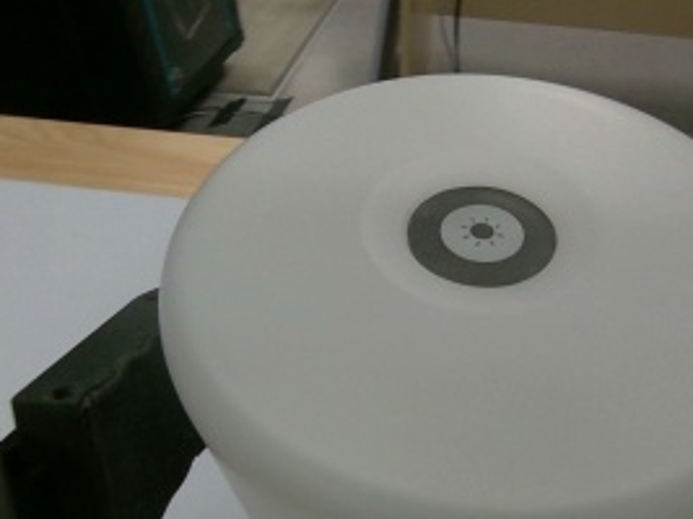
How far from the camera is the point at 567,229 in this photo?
0.230ft

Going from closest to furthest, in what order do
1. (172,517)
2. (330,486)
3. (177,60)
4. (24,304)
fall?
1. (330,486)
2. (172,517)
3. (24,304)
4. (177,60)

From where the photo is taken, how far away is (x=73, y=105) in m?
1.371

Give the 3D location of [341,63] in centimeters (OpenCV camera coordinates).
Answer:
(-1.1, -68.3, 199.9)

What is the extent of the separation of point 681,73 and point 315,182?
218.8 cm

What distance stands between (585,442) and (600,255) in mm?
25

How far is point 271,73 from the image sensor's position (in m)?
1.962

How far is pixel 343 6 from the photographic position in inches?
94.01

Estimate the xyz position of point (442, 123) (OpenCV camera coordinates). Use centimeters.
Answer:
(1.5, -2.1, 8.7)

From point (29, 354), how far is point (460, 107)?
0.752ft

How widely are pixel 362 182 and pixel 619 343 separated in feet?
0.130

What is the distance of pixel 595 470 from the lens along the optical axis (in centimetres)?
4.9

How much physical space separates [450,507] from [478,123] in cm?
5.8

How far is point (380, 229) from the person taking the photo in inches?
2.86

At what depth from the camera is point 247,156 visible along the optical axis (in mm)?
85

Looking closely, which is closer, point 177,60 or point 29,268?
point 29,268

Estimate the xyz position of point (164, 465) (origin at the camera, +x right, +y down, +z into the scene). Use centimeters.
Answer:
(-2.4, 2.8, 7.9)

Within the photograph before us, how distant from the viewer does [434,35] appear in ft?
4.894

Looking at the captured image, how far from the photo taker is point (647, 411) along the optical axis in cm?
5.3

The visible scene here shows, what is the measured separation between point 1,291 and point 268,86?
1712 millimetres

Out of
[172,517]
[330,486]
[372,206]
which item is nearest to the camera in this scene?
[330,486]

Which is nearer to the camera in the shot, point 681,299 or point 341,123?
point 681,299

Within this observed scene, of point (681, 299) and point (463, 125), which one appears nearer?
point (681, 299)
